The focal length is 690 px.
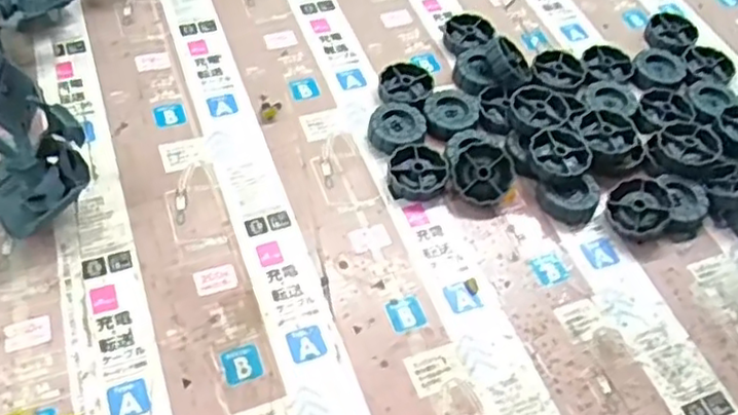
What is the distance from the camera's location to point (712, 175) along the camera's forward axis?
17.78 inches

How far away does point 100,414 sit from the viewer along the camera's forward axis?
0.348 meters

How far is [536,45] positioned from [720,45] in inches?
5.70

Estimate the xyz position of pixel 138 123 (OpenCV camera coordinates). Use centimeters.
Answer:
(-15.5, -5.6, 46.4)

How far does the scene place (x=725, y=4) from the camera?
58.1 centimetres

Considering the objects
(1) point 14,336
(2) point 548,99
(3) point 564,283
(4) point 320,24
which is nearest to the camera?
(1) point 14,336

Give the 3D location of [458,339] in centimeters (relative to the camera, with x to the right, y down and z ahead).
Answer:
(5.1, 7.4, 39.0)

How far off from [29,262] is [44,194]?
42mm

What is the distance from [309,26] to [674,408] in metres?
0.366

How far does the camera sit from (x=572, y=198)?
441 millimetres

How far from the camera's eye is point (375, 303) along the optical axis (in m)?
0.399

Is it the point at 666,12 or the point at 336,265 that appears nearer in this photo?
the point at 336,265

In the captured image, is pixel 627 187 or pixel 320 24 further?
pixel 320 24

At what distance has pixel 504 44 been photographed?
1.667 feet

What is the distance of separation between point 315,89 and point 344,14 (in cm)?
8.8

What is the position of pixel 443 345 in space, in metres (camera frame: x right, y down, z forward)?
(0.042, 0.077, 0.388)

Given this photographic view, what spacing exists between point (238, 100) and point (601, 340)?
0.285 metres

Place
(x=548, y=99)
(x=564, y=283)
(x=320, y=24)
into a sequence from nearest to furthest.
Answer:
1. (x=564, y=283)
2. (x=548, y=99)
3. (x=320, y=24)

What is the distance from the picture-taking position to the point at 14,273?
395mm

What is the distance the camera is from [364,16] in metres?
0.550

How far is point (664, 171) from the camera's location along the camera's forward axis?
0.453 meters

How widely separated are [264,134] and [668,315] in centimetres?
27.9
